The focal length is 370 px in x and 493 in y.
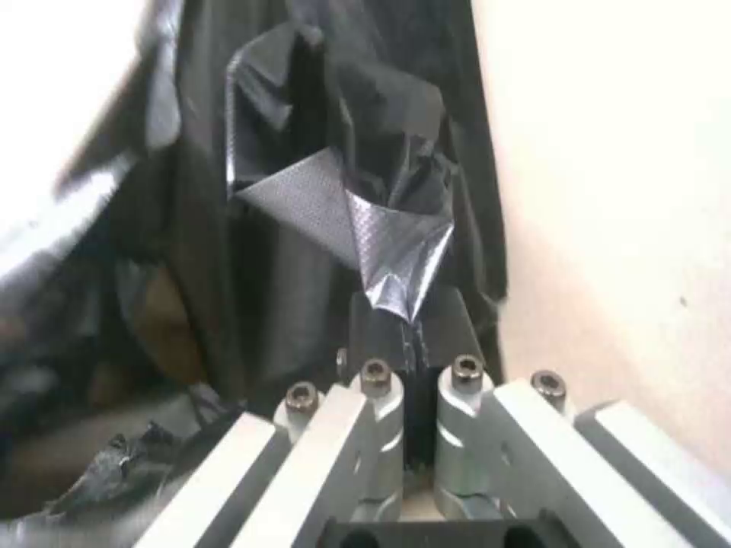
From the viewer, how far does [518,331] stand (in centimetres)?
37.2

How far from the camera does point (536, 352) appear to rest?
375 millimetres
